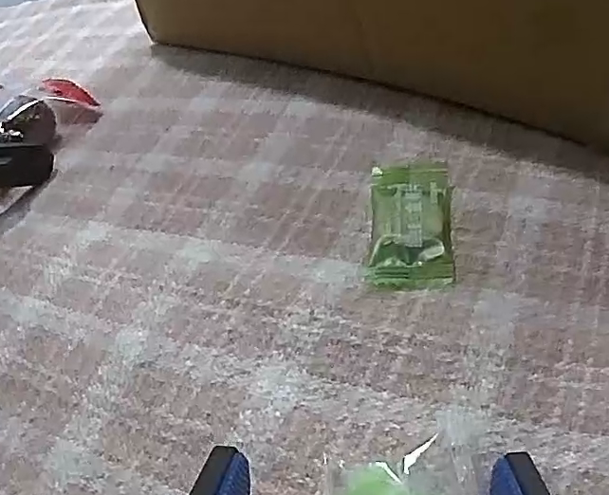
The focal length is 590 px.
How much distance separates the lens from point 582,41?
0.516 feet

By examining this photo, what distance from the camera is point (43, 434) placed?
0.150 meters

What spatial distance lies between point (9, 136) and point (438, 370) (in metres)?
0.222

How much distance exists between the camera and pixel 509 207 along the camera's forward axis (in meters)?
0.174

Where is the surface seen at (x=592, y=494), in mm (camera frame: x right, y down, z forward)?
(62, 53, 108)

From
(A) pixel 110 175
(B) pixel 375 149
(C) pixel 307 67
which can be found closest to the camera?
(B) pixel 375 149

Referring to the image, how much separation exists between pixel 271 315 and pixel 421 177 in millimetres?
67

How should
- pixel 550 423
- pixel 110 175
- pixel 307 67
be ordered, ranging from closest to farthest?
1. pixel 550 423
2. pixel 110 175
3. pixel 307 67

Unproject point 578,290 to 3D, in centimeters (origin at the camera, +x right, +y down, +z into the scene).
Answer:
(7.5, 1.1, 14.8)

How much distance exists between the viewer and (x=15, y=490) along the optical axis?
139mm

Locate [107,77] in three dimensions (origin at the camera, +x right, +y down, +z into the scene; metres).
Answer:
(-0.108, -0.094, 0.297)

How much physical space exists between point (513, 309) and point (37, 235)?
0.577 feet

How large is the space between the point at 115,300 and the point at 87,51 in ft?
0.713

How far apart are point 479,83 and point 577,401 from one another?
0.393 ft

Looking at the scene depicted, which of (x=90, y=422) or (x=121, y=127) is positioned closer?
(x=90, y=422)

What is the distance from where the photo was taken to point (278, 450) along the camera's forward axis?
13.4 centimetres

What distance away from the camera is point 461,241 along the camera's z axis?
0.169 m

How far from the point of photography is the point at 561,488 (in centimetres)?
11.1

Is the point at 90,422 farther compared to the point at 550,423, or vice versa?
the point at 90,422

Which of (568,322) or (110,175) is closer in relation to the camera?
(568,322)

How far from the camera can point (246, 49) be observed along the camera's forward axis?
0.873 ft

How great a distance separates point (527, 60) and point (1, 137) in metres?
0.226

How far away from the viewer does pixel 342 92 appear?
23.6 centimetres
